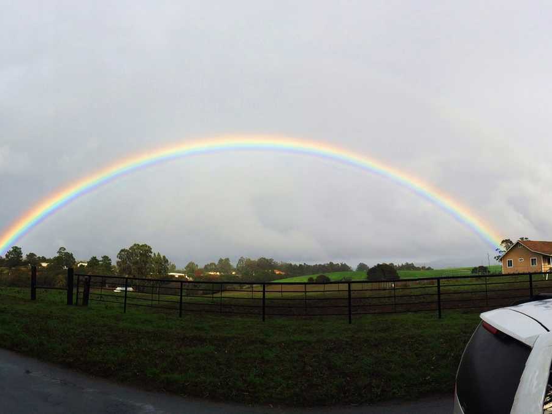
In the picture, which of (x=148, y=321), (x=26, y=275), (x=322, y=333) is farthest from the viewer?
(x=26, y=275)

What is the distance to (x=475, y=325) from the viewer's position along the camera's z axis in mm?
11640

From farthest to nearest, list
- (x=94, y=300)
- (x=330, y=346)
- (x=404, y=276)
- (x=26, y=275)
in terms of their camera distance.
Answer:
(x=404, y=276) → (x=26, y=275) → (x=94, y=300) → (x=330, y=346)

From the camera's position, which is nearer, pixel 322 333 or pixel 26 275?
pixel 322 333

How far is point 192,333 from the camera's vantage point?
35.6 feet

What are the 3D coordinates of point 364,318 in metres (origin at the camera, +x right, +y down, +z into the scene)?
(3.36, 4.25, 15.63)

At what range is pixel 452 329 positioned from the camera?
10.7 meters

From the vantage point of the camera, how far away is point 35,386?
249 inches

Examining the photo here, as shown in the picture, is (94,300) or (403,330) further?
(94,300)

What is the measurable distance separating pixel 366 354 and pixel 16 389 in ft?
20.5

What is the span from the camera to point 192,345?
9.19 m

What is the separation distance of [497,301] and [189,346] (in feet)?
53.8

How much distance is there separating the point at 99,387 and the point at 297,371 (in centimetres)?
337

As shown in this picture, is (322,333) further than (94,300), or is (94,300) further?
(94,300)

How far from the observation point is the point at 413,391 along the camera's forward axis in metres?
6.48

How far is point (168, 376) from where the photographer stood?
22.7 ft

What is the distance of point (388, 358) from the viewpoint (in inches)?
313

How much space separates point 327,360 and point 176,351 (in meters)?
3.17

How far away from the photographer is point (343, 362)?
7.75m

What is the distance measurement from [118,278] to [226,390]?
11243 millimetres

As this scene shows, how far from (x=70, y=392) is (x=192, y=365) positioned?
213cm

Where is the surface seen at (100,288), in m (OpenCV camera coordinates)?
(-7.93, 3.69, 17.94)

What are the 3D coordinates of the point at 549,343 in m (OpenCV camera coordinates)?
(1.43, 0.72, 2.19)
